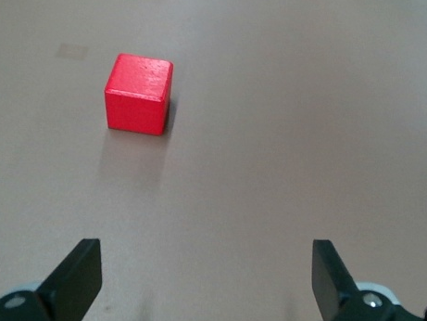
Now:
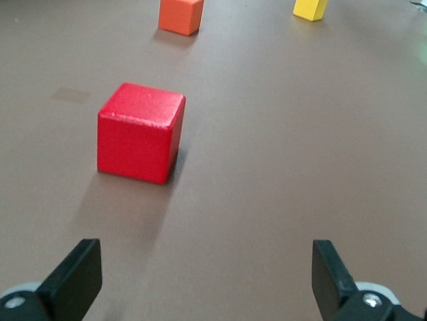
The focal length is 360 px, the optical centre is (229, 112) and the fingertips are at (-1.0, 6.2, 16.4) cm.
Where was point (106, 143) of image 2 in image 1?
[112, 111]
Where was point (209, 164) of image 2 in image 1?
[196, 113]
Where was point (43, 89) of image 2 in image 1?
[46, 48]
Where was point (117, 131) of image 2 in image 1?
[120, 103]
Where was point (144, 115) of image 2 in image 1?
[140, 89]
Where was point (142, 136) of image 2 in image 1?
[141, 105]
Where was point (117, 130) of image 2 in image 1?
[120, 102]
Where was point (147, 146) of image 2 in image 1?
[145, 112]
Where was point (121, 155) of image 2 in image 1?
[126, 118]
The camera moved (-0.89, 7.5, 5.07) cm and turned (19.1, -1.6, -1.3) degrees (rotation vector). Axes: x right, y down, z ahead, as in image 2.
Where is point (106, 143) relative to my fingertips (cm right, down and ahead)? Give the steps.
Same point in image 1: (112, 111)
Lens distortion: small
Corrected for the turn = (112, 111) rotated by (-19.1, 1.6, 1.3) degrees = (116, 232)
Shift in y = 232 − 143 = 89 px
Pixels from centre = 232 − 112 = 120 px
Depth = (focal length × move down − pixels from centre × move ahead) / shift = (360 × 7.5 − 120 × 5.07) / 89 = (2700 − 608.4) / 89 = 2091.6 / 89 = 23.5 cm
Right of the camera = (x − centre x) × depth / focal length = (106 − 229) × 23.5 / 360 = -8.0 cm
Down from the camera = (y − centre y) × depth / focal length = (143 − 112) × 23.5 / 360 = 2.0 cm
From the fingertips = (right, down, depth) − fingertips = (-8.0, 2.0, 23.5) − (-1.0, 6.2, 16.4) = (-7.0, -4.2, 7.1) cm
Would the fingertips close on that exact spot? no
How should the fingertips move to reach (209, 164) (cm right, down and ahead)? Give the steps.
Same point in image 1: (196, 113)
Lens distortion: small
Corrected for the turn = (196, 113) rotated by (-19.1, 1.6, 1.3) degrees = (203, 237)
Shift in y = 237 − 164 = 73 px
Pixels from centre = 237 − 112 = 125 px
Depth = (focal length × move down − pixels from centre × move ahead) / shift = (360 × 7.5 − 125 × 5.07) / 73 = (2700 − 633.75) / 73 = 2066.25 / 73 = 28.3 cm
Right of the camera = (x − centre x) × depth / focal length = (209 − 229) × 28.3 / 360 = -1.6 cm
Down from the camera = (y − centre y) × depth / focal length = (164 − 112) × 28.3 / 360 = 4.1 cm
From the fingertips = (right, down, depth) − fingertips = (-1.6, 4.1, 28.3) − (-1.0, 6.2, 16.4) = (-0.6, -2.1, 11.9) cm
Would the fingertips close on that exact spot? no
